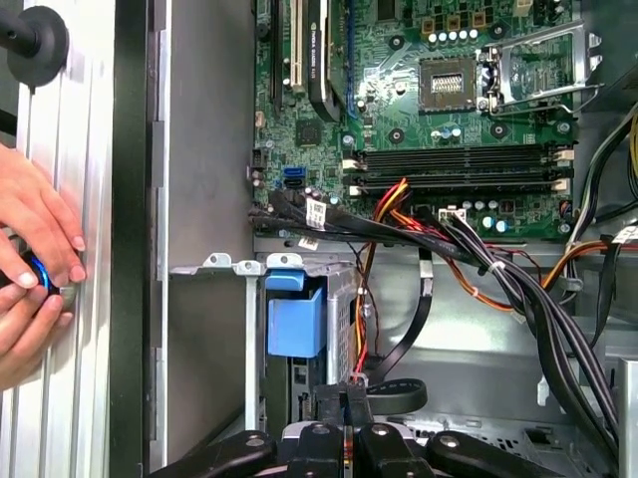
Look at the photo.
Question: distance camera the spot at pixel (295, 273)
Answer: about 18.3 centimetres

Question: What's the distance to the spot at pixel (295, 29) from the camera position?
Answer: about 31.6 centimetres

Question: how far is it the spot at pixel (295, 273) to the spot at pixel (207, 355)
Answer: about 12.1 centimetres

